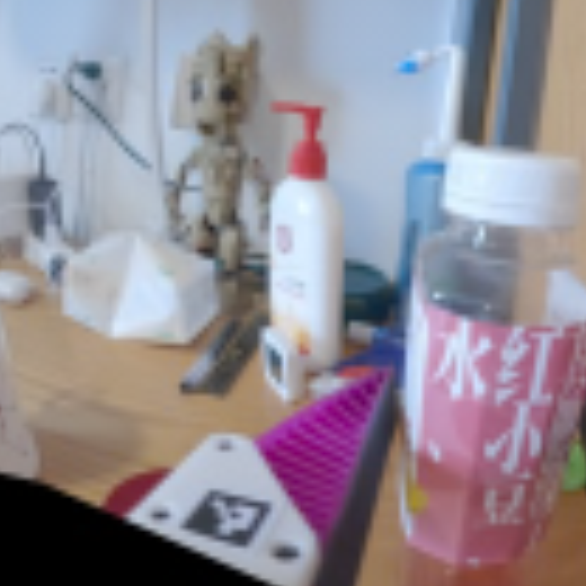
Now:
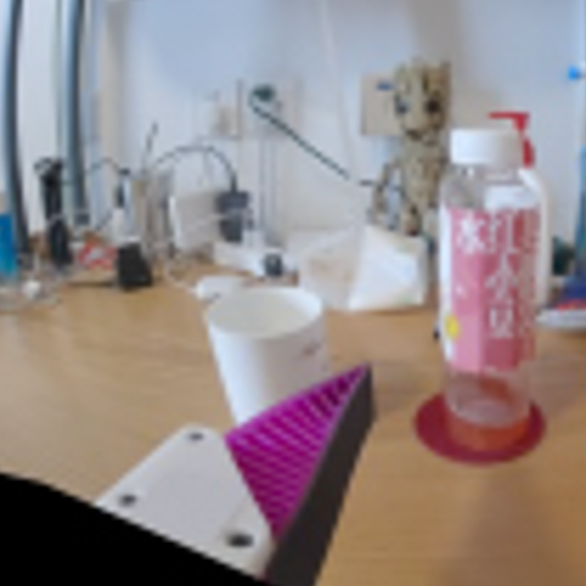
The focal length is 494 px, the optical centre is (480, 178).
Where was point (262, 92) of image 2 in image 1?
[89, 69]
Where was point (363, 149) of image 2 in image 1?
[172, 143]
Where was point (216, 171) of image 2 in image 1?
[32, 154]
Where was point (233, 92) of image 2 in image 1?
[65, 66]
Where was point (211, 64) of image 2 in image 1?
[51, 34]
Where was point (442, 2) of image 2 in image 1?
out of view
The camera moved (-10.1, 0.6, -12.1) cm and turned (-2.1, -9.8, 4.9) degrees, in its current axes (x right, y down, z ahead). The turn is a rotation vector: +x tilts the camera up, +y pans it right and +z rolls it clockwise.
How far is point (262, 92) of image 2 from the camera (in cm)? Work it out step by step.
Same point in image 1: (89, 69)
Lens distortion: too large to triangulate
Depth ≈ 63.4 cm
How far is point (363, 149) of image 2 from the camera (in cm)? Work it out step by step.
Same point in image 1: (172, 143)
Lens distortion: too large to triangulate
Depth ≈ 65.8 cm
